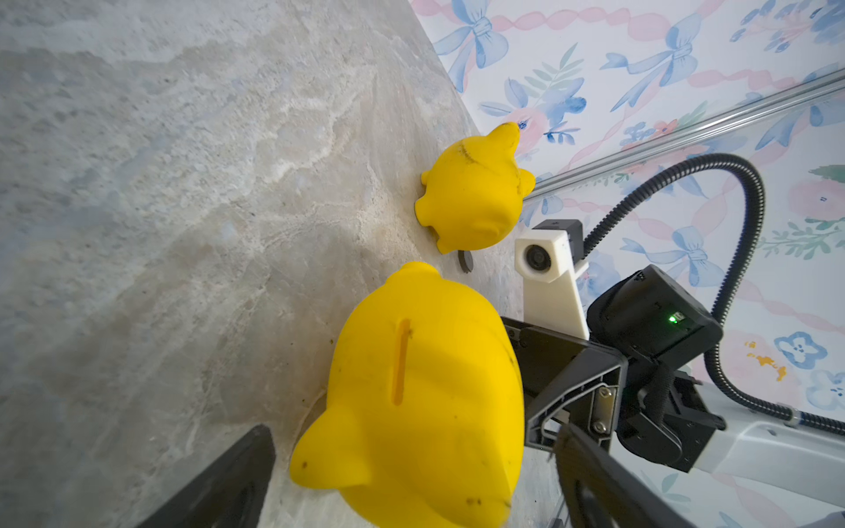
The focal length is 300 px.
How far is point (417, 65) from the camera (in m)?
0.402
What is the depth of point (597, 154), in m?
0.789
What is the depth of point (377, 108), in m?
0.282
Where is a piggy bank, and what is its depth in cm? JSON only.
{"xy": [476, 184], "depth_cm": 27.0}
